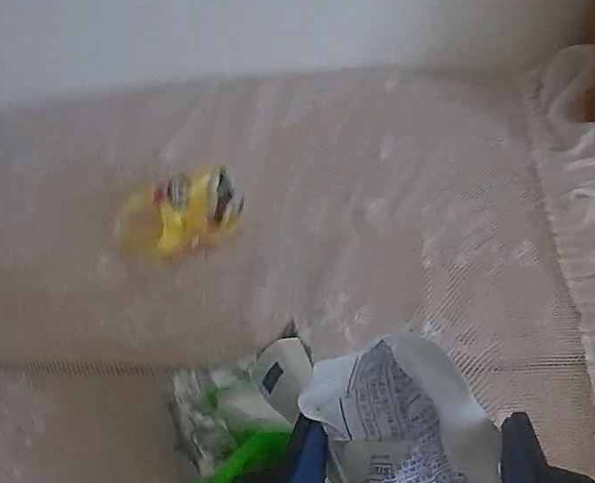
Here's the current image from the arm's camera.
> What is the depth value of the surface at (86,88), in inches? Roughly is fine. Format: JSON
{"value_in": 19}
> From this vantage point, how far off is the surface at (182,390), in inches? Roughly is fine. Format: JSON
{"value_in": 10}
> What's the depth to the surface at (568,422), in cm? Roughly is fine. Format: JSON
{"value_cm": 22}
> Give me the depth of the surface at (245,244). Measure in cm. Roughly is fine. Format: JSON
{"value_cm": 32}
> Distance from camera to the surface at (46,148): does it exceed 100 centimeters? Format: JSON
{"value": false}
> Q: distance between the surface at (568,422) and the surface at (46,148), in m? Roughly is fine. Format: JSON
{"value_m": 0.44}
